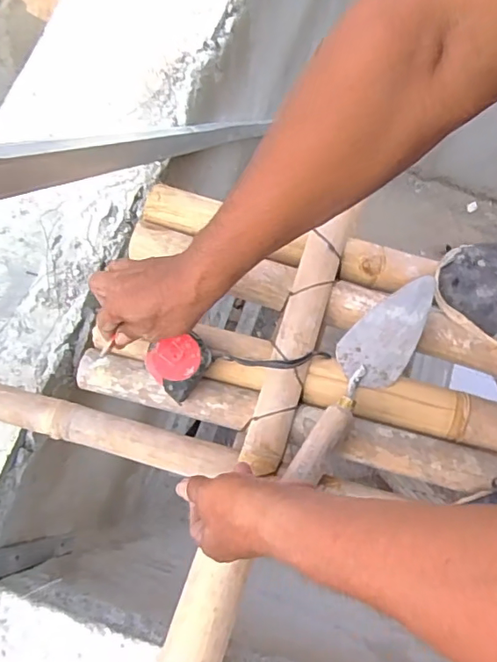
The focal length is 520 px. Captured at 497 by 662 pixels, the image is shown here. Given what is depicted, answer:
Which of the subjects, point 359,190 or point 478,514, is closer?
point 478,514

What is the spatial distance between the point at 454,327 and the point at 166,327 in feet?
1.109

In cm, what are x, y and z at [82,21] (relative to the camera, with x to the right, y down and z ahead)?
(-50.8, -94.4, 159.8)

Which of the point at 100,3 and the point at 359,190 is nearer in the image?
the point at 359,190

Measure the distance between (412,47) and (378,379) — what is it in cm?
36.6

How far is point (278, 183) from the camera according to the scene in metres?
0.368

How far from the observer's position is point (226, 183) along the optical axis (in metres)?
1.365

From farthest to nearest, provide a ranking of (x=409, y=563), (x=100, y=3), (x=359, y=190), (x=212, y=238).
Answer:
(x=100, y=3) → (x=212, y=238) → (x=359, y=190) → (x=409, y=563)

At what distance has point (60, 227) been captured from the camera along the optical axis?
29.84 inches

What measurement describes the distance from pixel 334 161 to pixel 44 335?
0.500 metres

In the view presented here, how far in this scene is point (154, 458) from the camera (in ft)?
1.870

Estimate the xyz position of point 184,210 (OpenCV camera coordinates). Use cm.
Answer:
(-7.9, -15.0, 65.0)

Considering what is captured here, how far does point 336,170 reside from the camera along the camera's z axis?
355 millimetres

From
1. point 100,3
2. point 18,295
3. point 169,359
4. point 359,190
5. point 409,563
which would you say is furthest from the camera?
point 100,3

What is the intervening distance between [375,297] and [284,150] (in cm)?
30.7

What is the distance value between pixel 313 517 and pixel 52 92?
5.086 feet

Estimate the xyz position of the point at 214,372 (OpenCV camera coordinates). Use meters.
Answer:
(-0.038, 0.047, 0.596)

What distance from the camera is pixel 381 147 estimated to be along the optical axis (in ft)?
1.118

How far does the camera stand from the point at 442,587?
0.255m

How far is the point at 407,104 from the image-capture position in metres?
0.317

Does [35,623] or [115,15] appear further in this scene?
[115,15]

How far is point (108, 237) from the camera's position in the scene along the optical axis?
75.1 cm
